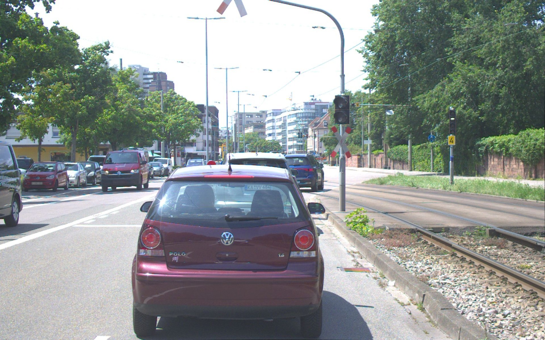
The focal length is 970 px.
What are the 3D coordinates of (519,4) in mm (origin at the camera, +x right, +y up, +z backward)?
(15628, 10127, -61150)

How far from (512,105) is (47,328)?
55682mm

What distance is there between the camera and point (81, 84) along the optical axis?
6711 centimetres

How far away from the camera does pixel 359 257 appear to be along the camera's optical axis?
15.6m

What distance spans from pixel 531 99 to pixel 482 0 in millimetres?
7459

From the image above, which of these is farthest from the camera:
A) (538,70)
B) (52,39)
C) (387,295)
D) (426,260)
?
(538,70)

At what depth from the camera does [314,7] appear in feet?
82.0

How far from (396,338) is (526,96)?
202ft

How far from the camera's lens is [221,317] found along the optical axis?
24.8 ft

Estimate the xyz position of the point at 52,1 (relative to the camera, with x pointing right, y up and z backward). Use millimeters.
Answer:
(-10444, 7853, -46515)

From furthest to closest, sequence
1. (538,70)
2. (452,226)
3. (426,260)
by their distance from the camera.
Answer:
(538,70) > (452,226) > (426,260)

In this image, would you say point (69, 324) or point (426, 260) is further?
point (426, 260)

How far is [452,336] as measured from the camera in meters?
8.71

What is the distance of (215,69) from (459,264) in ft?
154

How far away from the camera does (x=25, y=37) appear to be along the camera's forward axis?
4587 cm

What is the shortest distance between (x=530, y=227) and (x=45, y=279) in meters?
10.8

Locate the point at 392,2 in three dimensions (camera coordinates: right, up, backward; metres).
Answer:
(8.36, 11.17, -66.44)

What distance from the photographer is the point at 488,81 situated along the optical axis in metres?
63.2

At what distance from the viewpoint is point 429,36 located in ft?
241

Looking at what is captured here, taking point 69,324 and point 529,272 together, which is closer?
point 69,324

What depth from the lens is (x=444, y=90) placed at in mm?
63776

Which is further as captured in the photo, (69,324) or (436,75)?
(436,75)

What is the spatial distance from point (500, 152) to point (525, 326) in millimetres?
52644
